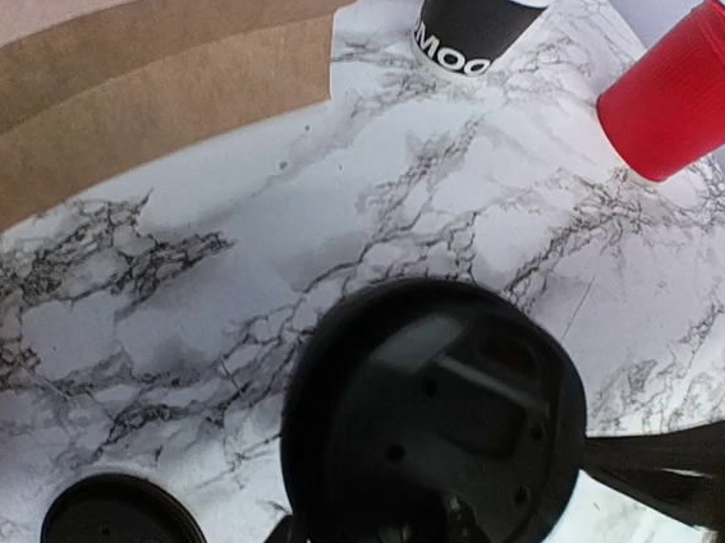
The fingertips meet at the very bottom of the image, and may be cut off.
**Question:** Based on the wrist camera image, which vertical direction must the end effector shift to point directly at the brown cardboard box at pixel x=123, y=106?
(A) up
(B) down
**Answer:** A

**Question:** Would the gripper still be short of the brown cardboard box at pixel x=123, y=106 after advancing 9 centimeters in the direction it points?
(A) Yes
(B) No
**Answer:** A

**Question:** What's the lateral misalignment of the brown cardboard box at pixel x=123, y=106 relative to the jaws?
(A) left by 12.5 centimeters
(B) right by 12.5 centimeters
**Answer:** A

